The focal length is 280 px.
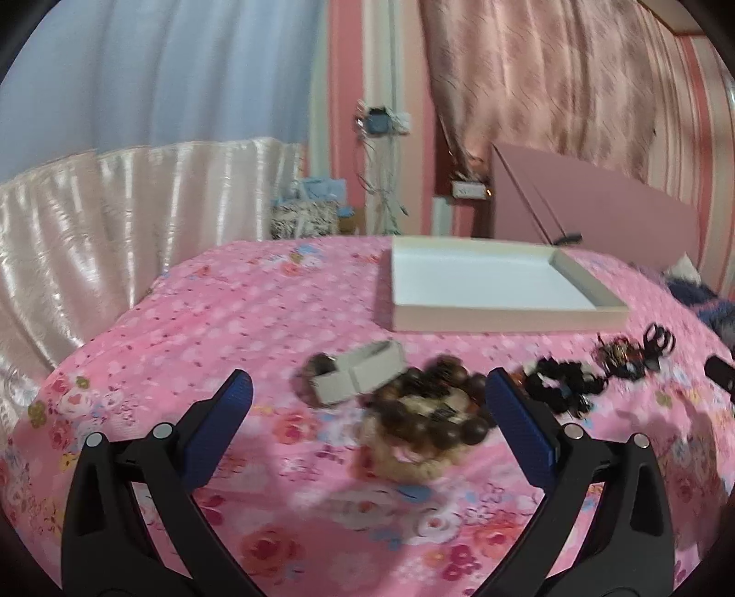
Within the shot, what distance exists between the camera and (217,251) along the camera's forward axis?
51.7 cm

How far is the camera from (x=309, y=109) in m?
1.00

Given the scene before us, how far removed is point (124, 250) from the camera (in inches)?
12.27

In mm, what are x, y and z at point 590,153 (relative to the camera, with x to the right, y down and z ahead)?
(1120, -697, 955)

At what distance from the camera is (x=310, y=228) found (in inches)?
31.46

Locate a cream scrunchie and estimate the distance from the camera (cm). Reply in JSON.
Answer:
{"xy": [404, 462], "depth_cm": 14.6}

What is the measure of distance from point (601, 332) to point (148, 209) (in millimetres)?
689

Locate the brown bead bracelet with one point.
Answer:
(431, 411)

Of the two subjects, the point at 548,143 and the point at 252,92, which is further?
the point at 548,143

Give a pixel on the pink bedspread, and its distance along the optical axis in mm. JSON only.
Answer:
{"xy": [257, 321], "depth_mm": 304}

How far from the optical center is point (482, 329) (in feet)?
0.92

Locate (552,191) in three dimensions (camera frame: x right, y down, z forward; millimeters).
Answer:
(813, -443, 991)

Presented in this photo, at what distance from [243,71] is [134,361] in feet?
2.13

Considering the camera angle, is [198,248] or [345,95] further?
[345,95]

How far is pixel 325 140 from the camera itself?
3.502ft

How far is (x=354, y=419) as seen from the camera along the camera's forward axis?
0.19 m

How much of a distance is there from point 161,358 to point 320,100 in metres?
1.16

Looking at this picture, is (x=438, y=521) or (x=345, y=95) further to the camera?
(x=345, y=95)

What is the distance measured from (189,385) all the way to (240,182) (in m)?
0.54

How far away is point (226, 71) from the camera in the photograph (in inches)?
16.97
